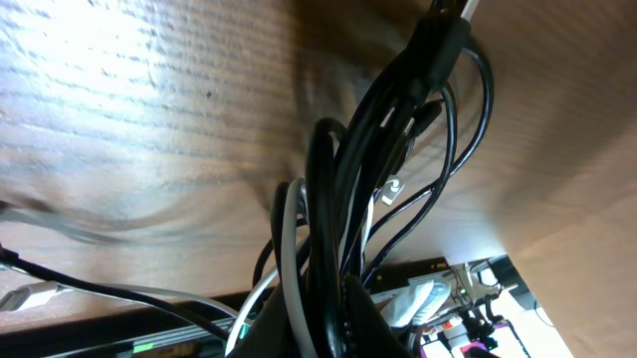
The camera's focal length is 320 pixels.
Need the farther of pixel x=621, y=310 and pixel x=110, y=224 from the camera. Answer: It's pixel x=621, y=310.
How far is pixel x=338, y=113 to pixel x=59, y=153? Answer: Estimated: 101 mm.
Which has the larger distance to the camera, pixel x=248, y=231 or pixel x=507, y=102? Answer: The more distant is pixel x=248, y=231.
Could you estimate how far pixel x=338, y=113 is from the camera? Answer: The camera is 136 mm from pixel x=338, y=113.
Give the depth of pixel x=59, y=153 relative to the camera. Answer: 106 mm, roughly.
